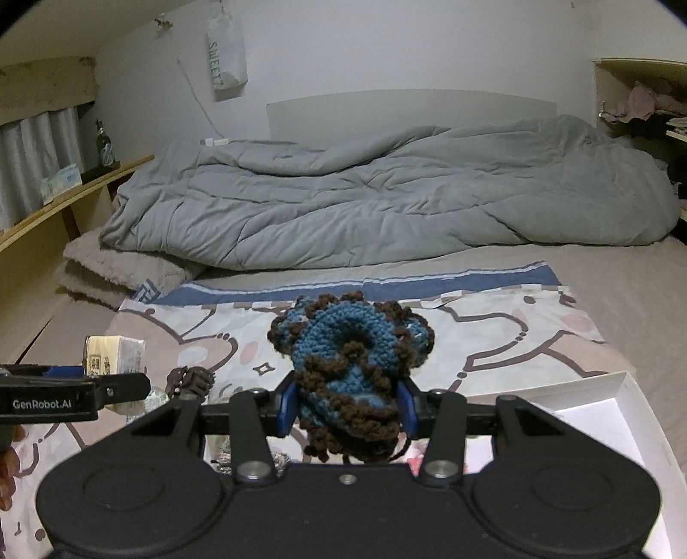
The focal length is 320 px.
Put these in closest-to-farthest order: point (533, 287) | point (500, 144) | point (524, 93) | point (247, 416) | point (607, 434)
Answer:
1. point (247, 416)
2. point (607, 434)
3. point (533, 287)
4. point (500, 144)
5. point (524, 93)

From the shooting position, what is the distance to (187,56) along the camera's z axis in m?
0.888

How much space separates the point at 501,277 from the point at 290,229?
0.490 meters

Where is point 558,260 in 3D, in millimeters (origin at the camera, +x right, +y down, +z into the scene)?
(496, -91, 643)

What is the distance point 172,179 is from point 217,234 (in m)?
0.353

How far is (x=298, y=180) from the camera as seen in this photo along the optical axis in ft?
2.976

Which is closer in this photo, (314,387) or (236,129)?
(314,387)

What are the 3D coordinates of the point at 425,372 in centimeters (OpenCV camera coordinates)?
(10.6, 10.4, 43.5)

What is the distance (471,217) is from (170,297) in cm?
72.3

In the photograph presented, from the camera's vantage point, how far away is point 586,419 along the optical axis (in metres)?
0.306

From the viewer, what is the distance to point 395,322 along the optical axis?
0.437 feet

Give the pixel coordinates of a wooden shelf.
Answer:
(65,202)

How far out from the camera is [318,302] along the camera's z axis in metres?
0.139

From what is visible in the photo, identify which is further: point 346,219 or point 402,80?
point 402,80

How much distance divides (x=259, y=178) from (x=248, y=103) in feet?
1.427

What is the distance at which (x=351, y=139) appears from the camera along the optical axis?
3.543 ft

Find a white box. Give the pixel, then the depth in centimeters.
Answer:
(601, 413), 30.4 centimeters

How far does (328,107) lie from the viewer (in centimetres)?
103.1

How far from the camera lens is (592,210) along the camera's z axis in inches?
26.41
